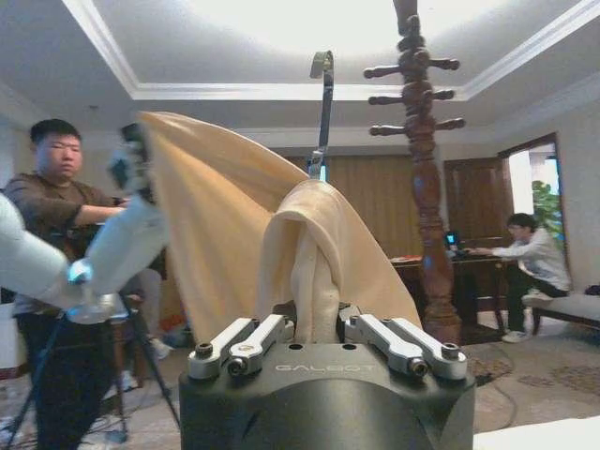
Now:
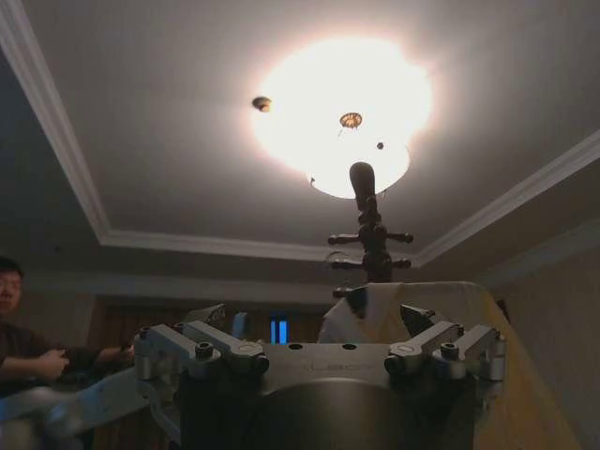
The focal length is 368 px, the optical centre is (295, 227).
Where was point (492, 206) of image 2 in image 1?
[566, 16]
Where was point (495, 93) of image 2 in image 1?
out of view
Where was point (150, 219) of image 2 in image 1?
[176, 68]
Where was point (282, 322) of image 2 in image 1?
[322, 167]
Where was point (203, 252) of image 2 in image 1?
[235, 99]
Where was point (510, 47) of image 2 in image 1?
out of view
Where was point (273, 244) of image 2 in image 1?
[306, 84]
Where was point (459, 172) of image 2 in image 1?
out of view
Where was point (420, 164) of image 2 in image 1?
out of view
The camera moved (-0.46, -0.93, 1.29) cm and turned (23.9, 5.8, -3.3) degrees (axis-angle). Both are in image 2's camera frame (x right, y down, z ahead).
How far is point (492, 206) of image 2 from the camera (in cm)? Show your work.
Same point in image 1: (566, 16)
Lens distortion: small
Without the rotation = (566, 16) rotated by (-23.9, -5.8, 3.3) degrees = (491, 207)
Shift in x = 491 - 492 = -1 px, too small to triangulate
Estimated depth ≈ 324.2 cm
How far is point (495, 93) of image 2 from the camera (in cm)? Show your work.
Same point in image 1: out of view, so can't triangulate
Estimated depth ≈ 203.6 cm
